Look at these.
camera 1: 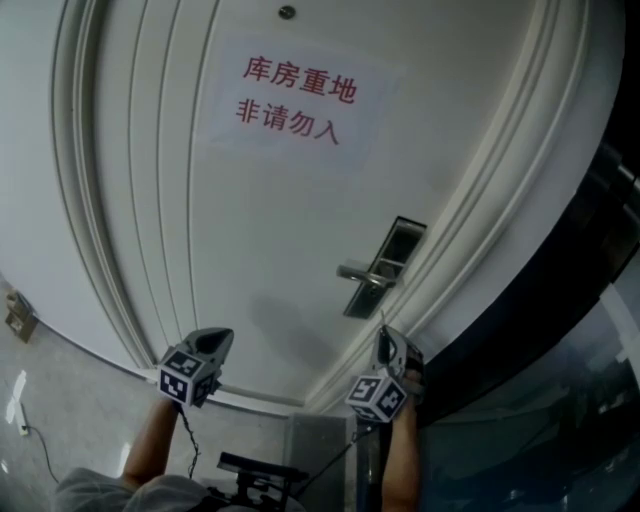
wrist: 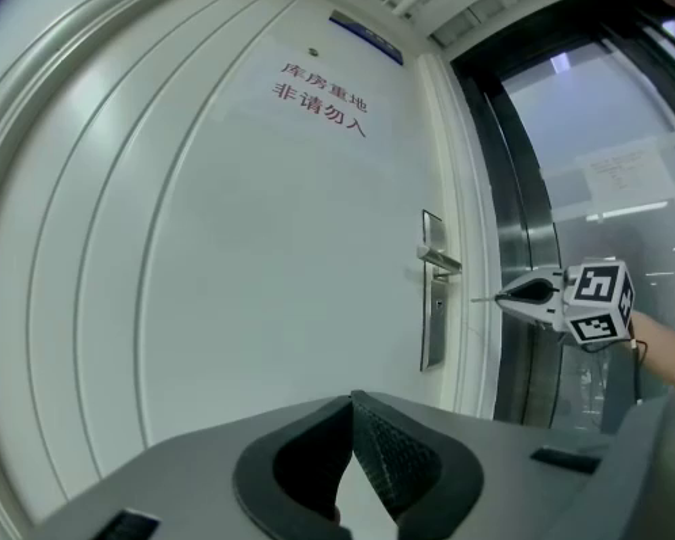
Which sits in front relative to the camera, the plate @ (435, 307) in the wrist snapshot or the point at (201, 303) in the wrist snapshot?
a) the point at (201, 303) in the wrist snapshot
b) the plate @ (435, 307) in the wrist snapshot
a
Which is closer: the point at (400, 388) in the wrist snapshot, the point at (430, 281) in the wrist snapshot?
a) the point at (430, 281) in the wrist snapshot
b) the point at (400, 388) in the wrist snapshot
b
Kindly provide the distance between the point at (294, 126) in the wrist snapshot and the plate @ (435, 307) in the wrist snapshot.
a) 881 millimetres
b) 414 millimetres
b
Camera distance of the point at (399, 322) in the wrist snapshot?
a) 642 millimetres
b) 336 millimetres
b
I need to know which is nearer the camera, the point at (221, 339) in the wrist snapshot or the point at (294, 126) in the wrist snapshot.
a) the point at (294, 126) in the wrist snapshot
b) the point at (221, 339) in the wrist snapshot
b
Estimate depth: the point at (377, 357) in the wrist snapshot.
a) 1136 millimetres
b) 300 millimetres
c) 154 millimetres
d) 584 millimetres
b
